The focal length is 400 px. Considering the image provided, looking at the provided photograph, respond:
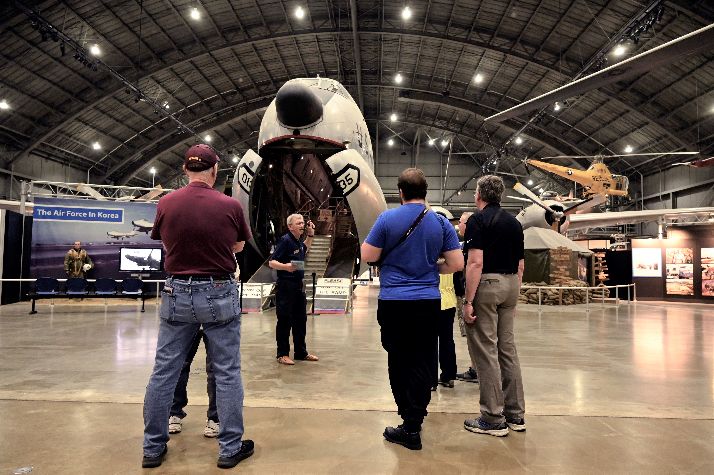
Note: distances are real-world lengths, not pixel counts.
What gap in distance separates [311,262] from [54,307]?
22.6ft

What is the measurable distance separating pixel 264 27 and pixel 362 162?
13.5m

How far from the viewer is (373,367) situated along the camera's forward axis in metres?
4.55

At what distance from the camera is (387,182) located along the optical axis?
111 feet

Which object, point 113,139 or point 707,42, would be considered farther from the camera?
point 113,139

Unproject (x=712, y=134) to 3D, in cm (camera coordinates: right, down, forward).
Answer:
(1764, -510, 1983)

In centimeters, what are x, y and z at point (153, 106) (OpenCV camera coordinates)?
(-1081, -695, 2127)

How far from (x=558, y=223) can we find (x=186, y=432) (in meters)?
15.3

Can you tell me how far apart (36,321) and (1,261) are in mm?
4623

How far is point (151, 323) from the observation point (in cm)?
774

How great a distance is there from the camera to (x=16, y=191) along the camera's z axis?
2234 cm

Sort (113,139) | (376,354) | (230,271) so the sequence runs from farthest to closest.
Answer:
(113,139)
(376,354)
(230,271)

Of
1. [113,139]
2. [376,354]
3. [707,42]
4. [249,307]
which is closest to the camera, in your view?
[376,354]

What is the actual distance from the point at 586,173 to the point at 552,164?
2.81 metres

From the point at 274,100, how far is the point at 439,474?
10218 millimetres

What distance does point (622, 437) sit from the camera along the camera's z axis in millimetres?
2695

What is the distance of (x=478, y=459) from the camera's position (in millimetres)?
2363

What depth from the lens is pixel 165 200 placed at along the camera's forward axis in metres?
2.39

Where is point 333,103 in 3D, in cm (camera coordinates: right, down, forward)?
(-61, -351, 1047)

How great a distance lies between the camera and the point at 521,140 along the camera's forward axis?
26.1 metres

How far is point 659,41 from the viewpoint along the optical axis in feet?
53.7

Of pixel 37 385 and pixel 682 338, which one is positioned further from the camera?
pixel 682 338

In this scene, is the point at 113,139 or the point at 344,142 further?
the point at 113,139
